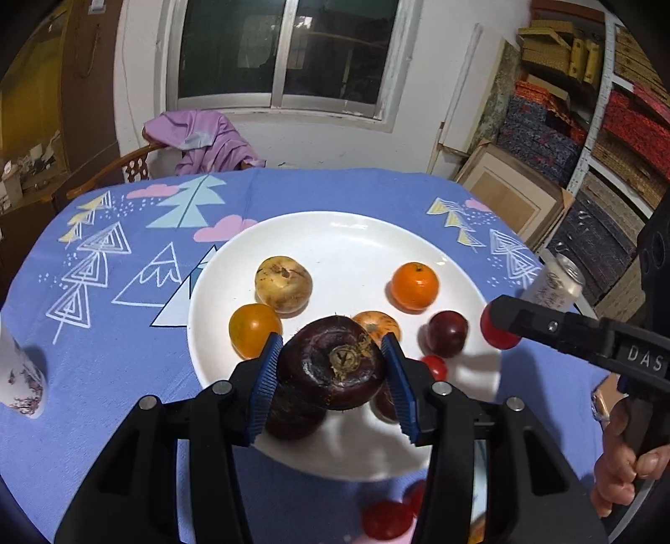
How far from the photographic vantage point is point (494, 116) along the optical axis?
107.4 centimetres

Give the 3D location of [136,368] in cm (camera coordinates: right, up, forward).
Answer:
(-15.5, -7.4, 15.3)

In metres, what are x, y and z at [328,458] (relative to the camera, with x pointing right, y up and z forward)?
(-0.002, -0.105, 0.121)

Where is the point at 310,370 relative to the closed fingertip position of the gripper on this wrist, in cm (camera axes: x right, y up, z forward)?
(-0.8, -0.3, -3.3)

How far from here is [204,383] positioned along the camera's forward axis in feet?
0.42

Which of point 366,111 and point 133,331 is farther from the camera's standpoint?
point 366,111

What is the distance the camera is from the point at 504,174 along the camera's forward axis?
1021mm

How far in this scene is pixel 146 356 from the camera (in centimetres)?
16.3

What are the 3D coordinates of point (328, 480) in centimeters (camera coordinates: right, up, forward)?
(-0.2, -13.3, 12.9)

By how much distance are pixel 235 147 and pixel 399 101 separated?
2.828 ft

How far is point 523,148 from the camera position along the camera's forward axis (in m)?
0.99

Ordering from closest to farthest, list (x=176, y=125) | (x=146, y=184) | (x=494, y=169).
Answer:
1. (x=146, y=184)
2. (x=176, y=125)
3. (x=494, y=169)

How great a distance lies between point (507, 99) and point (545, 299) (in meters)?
1.52

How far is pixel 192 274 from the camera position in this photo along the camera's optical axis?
0.761 ft

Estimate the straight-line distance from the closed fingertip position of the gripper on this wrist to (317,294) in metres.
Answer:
0.10

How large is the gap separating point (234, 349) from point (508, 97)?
5.782 feet

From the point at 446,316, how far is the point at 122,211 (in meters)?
0.44

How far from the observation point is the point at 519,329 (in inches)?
4.21

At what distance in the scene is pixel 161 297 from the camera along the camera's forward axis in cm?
20.6

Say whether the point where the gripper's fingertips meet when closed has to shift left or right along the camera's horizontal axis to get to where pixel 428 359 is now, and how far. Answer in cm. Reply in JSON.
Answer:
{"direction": "right", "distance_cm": 7.2}

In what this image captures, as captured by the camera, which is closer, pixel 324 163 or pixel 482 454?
pixel 482 454

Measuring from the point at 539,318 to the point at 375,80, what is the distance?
1418mm

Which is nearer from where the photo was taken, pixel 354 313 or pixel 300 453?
pixel 300 453

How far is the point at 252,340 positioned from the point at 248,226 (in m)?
0.17

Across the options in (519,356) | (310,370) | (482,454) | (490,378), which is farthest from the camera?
(519,356)

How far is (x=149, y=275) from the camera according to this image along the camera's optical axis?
0.22 m

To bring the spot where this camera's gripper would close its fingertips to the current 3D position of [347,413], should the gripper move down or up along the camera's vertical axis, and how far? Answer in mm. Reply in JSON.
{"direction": "down", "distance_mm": 60}
